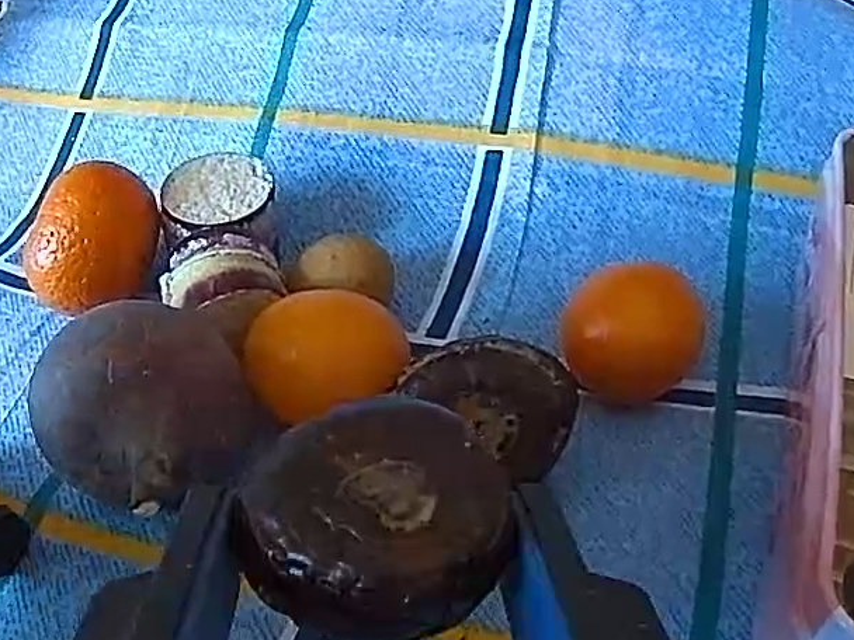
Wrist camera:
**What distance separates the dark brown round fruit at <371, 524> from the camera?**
4.2 in or so.

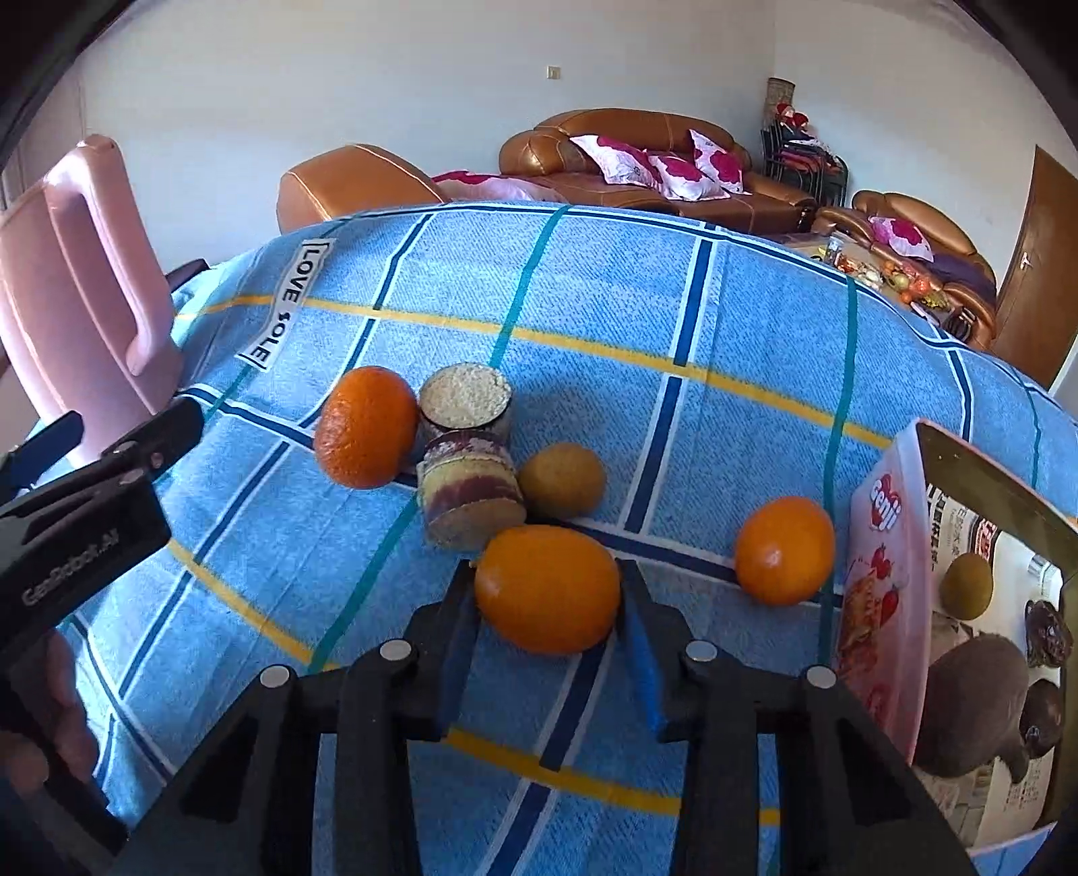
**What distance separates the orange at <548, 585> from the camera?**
3.8 in or so.

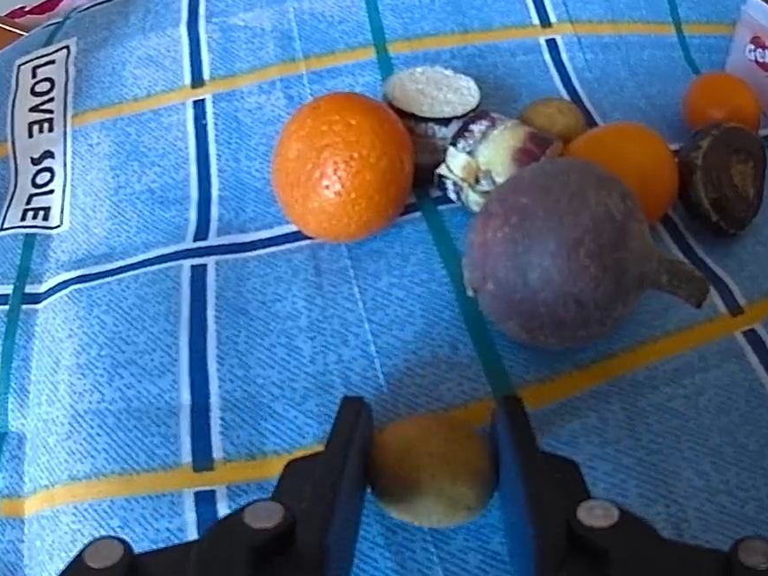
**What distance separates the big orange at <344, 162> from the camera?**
5.7 in or so.

